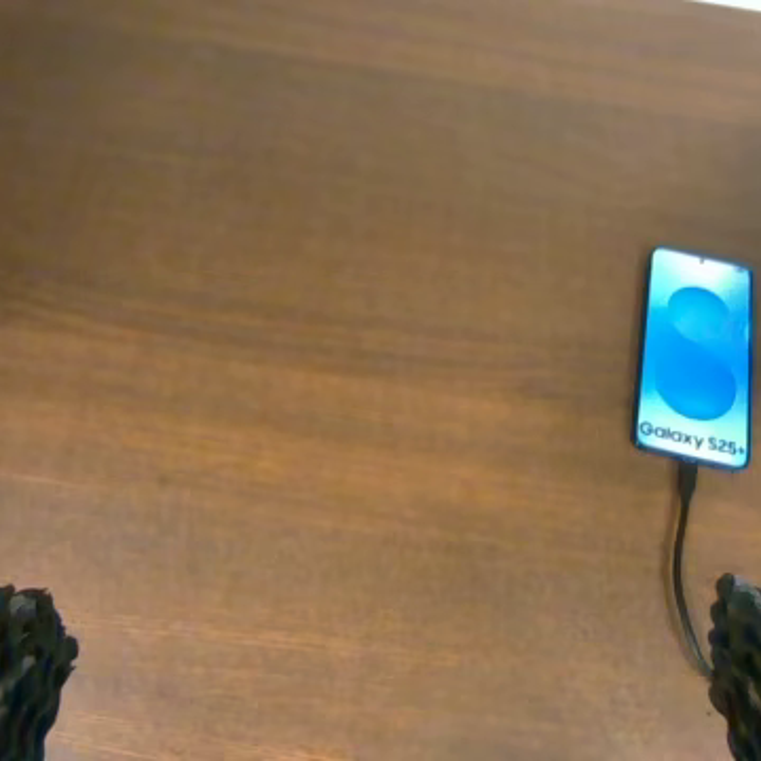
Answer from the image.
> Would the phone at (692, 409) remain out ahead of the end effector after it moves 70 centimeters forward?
no
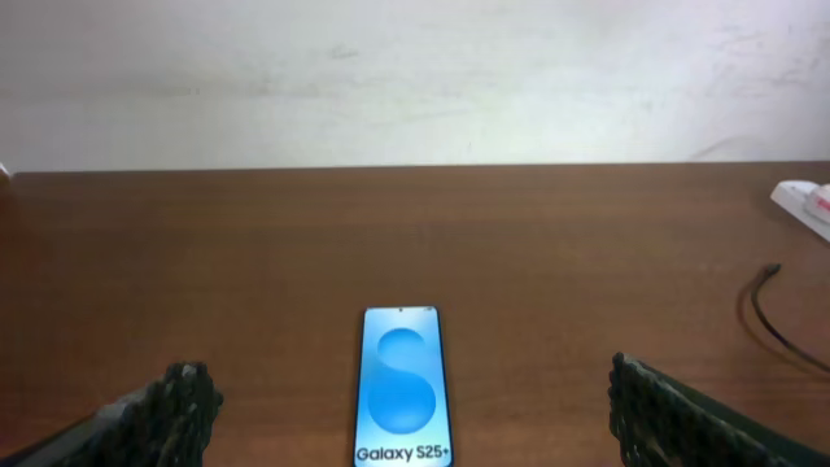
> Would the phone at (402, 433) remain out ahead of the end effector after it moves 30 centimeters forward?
no
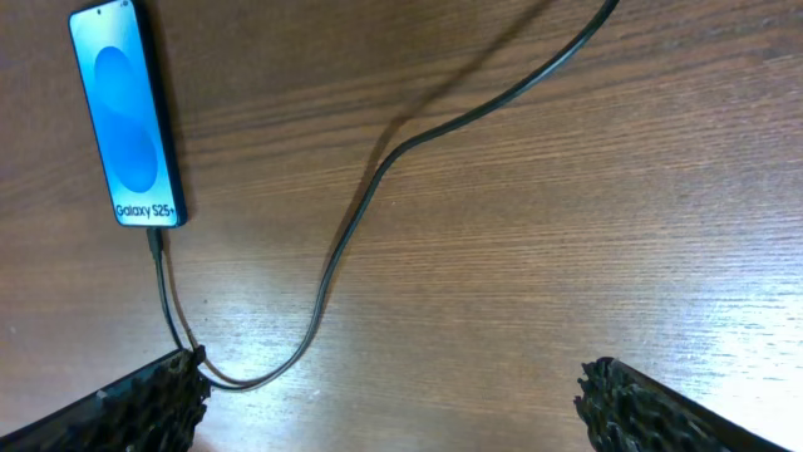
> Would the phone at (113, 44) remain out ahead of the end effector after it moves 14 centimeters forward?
yes
